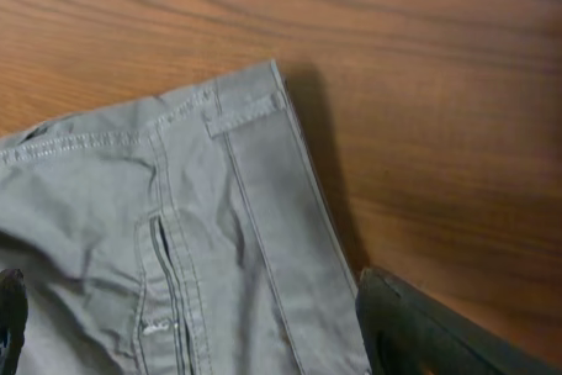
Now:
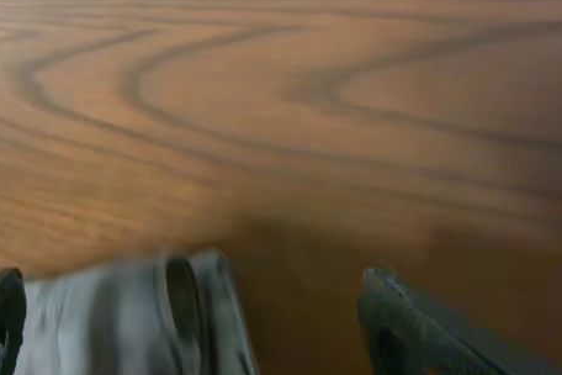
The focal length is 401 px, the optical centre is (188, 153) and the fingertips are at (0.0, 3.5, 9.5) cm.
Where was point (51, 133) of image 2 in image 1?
[151, 20]
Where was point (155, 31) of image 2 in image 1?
out of view
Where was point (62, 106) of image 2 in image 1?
[157, 3]
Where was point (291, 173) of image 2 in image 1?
[314, 39]
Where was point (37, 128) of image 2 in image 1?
[140, 17]
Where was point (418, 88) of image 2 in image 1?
out of view
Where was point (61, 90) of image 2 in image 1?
out of view
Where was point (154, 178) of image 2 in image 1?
[228, 44]
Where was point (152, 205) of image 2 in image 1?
[228, 58]
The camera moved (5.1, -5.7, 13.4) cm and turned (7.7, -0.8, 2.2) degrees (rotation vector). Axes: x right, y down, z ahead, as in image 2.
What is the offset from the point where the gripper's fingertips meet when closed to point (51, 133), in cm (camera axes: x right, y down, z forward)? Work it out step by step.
Match in image 1: (151, 20)
Lens distortion: small
Without the rotation = (151, 20) rotated by (-7.7, 0.8, -2.2) degrees = (154, 79)
Parallax in x = 154 - 51 = 103 px
Pixels from centre = 154 - 188 = -34 px
Depth = (focal length * move right - pixels from centre * move ahead) / parallax = (401 * 5.1 - (-34) * 13.4) / 103 = (2045.1 - (-455.6)) / 103 = 2500.7 / 103 = 24.3 cm
Right of the camera = (x - centre x) * depth / focal length = (51 - 188) * 24.3 / 401 = -8.3 cm
Down from the camera = (y - centre y) * depth / focal length = (133 - 153) * 24.3 / 401 = -1.2 cm
From the fingertips = (right, down, depth) - fingertips = (-8.3, -1.2, 24.3) - (0.0, 3.5, 9.5) = (-8.3, -4.7, 14.8) cm
Would the fingertips close on that exact spot? no
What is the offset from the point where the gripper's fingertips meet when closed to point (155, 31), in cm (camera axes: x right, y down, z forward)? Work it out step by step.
Match in image 1: out of view, so can't triangulate
Depth ≈ 25.3 cm
Right of the camera = (x - centre x) * depth / focal length = (155 - 188) * 25.3 / 401 = -2.1 cm
Down from the camera = (y - centre y) * depth / focal length = (31 - 153) * 25.3 / 401 = -7.7 cm
From the fingertips = (right, down, depth) - fingertips = (-2.1, -7.7, 25.3) - (0.0, 3.5, 9.5) = (-2.1, -11.2, 15.8) cm
Would the fingertips close on that exact spot? no
